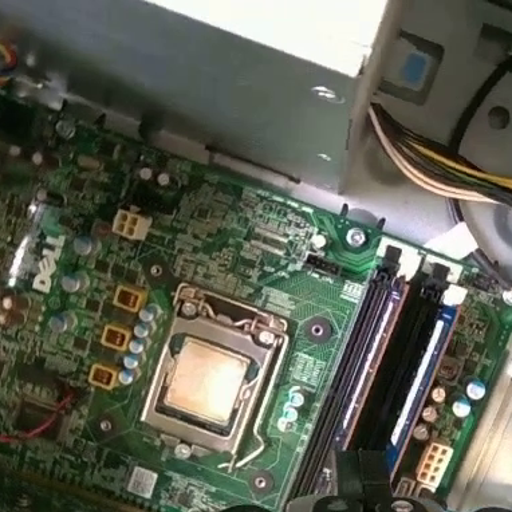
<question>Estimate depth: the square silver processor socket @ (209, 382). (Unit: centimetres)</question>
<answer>23.2</answer>
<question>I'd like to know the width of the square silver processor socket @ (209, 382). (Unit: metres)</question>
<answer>0.050</answer>
